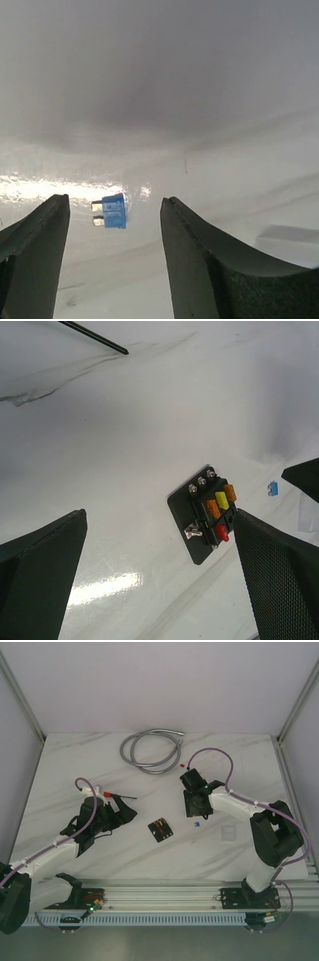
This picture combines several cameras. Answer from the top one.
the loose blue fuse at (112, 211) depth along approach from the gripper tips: 0.7in.
